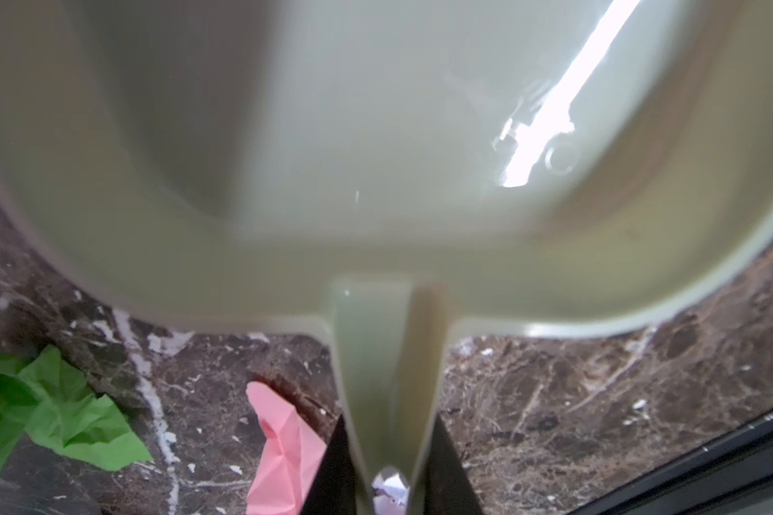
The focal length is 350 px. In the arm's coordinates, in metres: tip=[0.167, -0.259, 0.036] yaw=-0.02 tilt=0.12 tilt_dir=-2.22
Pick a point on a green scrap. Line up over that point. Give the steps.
Green scrap: pixel (12, 429)
Going straight down, the gripper lands at: (392, 346)
Error right in the picture ≈ -0.130 m
Error up in the picture ≈ -0.026 m
Picture right, in the arm's axes = (cos(yaw), sin(yaw)) = (cos(-0.02), sin(-0.02)) = (1.000, -0.020)
Picture up, in the arm's axes = (-sin(yaw), cos(yaw)) = (0.020, 1.000)
Move = error right × picture right + error up × picture up = -0.130 × (1.000, -0.020) + (-0.026) × (0.020, 1.000) = (-0.131, -0.023) m
Target = tip + move = (0.167, -0.259) + (-0.131, -0.023) = (0.036, -0.282) m
Length of the move = √((-0.131)² + (-0.023)²) = 0.133 m
Lined up already (within 0.02 m)? 0.133 ≥ 0.02, so no
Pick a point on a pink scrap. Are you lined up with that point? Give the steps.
Pink scrap: pixel (283, 461)
Going straight down, the gripper lands at: (392, 346)
Error right in the picture ≈ -0.041 m
Error up in the picture ≈ -0.050 m
Picture right, in the arm's axes = (cos(yaw), sin(yaw)) = (cos(-0.02), sin(-0.02)) = (1.000, -0.020)
Picture up, in the arm's axes = (-sin(yaw), cos(yaw)) = (0.020, 1.000)
Move = error right × picture right + error up × picture up = -0.041 × (1.000, -0.020) + (-0.050) × (0.020, 1.000) = (-0.042, -0.049) m
Target = tip + move = (0.167, -0.259) + (-0.042, -0.049) = (0.125, -0.308) m
Length of the move = √((-0.042)² + (-0.049)²) = 0.065 m
Lined up (within 0.02 m)? 0.065 ≥ 0.02, so no
